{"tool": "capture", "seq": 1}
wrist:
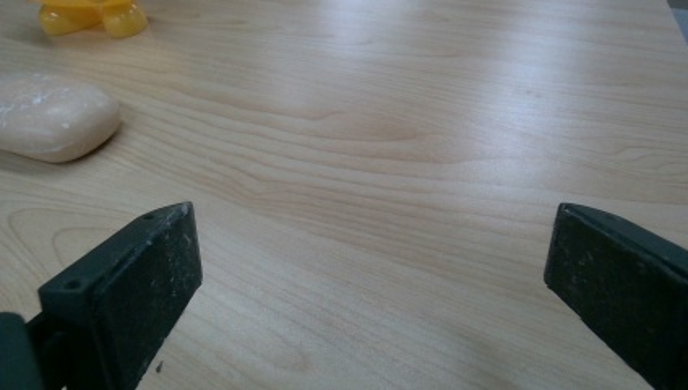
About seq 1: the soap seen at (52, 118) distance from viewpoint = 171 millimetres
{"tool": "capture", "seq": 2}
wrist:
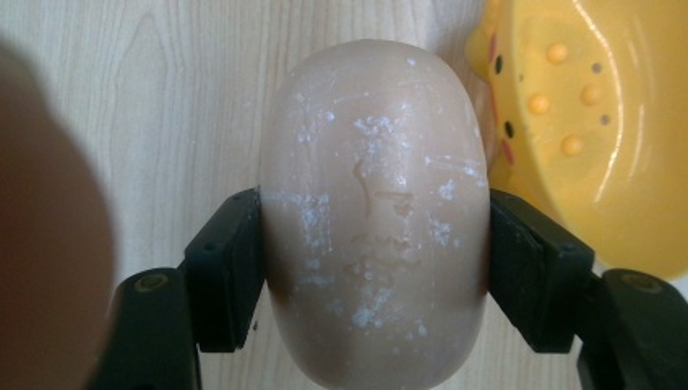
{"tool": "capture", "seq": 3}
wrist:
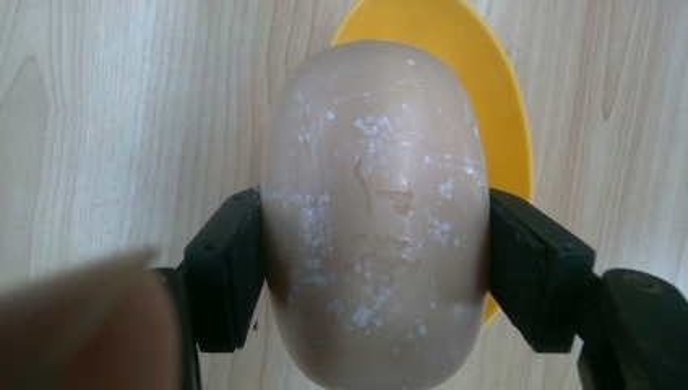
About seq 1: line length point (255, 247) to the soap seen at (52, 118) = 124 millimetres
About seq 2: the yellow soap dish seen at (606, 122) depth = 147 millimetres
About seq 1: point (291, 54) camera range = 260 millimetres
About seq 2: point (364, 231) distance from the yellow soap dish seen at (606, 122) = 135 millimetres
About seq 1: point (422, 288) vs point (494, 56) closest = point (422, 288)
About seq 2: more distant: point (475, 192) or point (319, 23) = point (319, 23)
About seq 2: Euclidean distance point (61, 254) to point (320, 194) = 151 millimetres
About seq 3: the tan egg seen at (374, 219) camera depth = 72 millimetres
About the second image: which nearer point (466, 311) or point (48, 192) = point (466, 311)
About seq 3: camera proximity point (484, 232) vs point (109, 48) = point (484, 232)
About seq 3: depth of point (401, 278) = 73 millimetres
